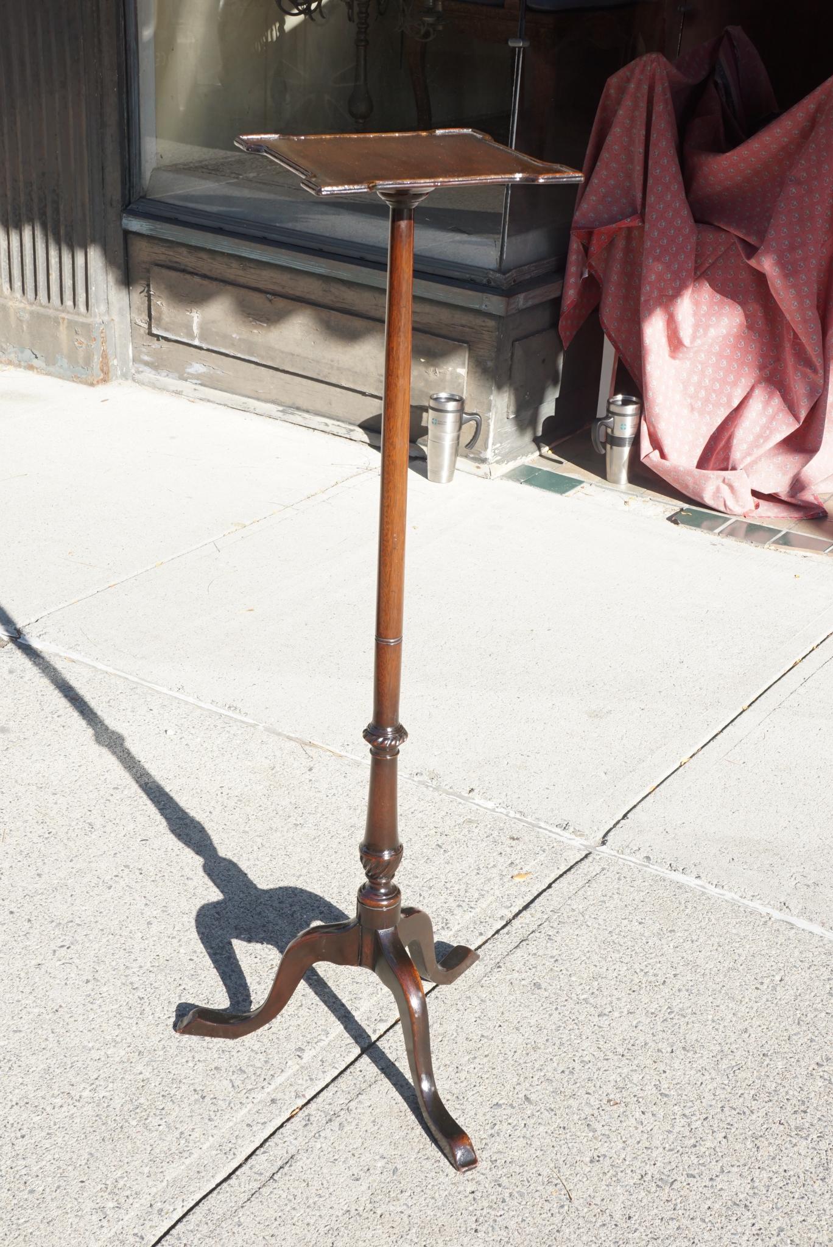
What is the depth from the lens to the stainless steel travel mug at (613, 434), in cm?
544.1
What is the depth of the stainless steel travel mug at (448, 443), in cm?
536.3
